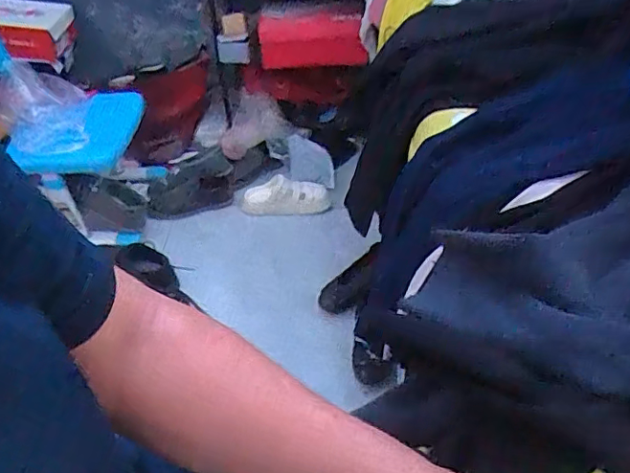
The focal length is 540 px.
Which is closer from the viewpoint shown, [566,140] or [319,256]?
[566,140]

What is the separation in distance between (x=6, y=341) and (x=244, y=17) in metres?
1.598

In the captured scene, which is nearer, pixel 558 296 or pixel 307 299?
pixel 558 296

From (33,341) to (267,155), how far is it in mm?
1529

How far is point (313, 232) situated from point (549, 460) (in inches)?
43.72

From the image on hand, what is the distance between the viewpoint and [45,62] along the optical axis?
164.3 centimetres

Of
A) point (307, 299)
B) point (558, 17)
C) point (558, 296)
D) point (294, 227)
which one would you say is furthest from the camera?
point (294, 227)

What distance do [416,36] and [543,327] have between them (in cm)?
81.8

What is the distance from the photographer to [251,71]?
1.708 meters

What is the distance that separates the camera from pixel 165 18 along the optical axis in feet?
5.977

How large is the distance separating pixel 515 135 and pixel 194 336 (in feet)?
1.982

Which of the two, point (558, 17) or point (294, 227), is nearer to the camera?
point (558, 17)

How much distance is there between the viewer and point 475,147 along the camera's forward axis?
2.733ft

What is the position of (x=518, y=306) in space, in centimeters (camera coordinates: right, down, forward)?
(17.8, 6.3, 49.1)

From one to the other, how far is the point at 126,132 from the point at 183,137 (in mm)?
315

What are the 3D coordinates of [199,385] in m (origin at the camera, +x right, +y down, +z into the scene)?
(-0.074, 0.096, 0.336)

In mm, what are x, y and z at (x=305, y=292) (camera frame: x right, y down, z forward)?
(-26, 146, 1387)

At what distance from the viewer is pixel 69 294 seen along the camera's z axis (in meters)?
0.268

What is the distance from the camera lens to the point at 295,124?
1.824 m

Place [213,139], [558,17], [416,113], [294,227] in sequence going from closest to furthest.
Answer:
[558,17] < [416,113] < [294,227] < [213,139]

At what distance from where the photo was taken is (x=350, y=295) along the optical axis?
1324 mm

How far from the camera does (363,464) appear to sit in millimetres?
339

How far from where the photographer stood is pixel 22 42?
5.286ft
